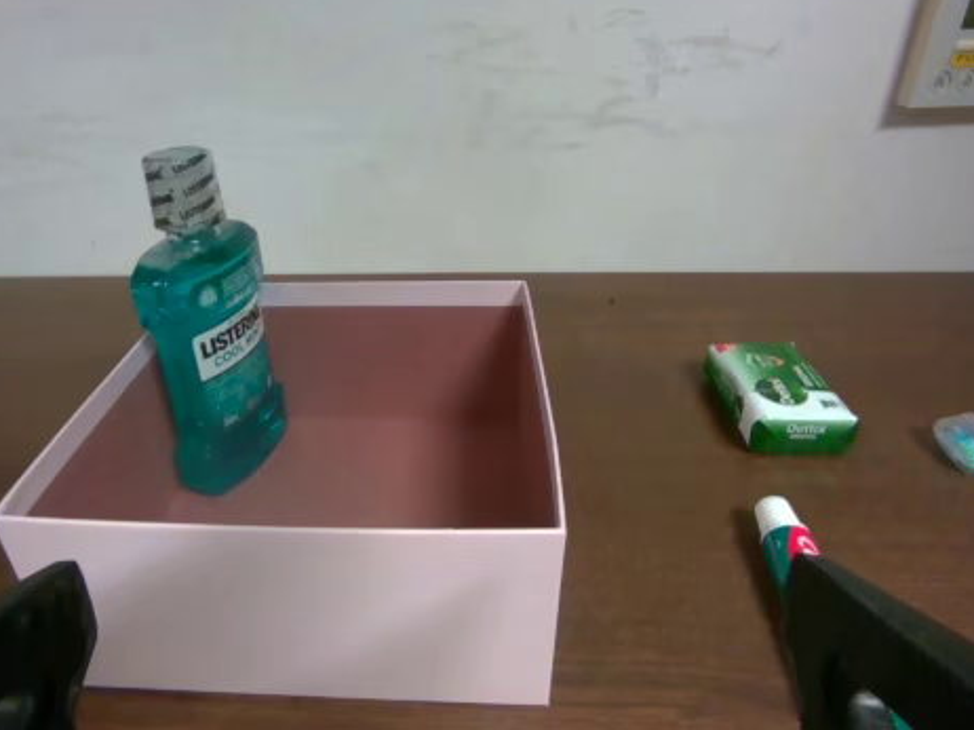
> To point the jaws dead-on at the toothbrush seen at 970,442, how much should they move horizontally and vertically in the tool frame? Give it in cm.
The gripper should go 30.0cm right and 12.9cm down.
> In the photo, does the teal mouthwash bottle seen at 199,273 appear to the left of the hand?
Yes
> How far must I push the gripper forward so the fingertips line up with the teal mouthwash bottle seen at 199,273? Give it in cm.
Looks like 22.6cm.
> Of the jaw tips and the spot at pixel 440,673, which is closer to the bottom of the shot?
The spot at pixel 440,673 is closer to the bottom edge than the jaw tips.
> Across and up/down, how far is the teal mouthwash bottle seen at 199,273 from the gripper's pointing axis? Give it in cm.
Go 10.2cm left and 2.8cm down.
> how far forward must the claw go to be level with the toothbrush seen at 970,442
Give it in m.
0.246m from the fingertips.
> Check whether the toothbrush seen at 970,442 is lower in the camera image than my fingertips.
No.
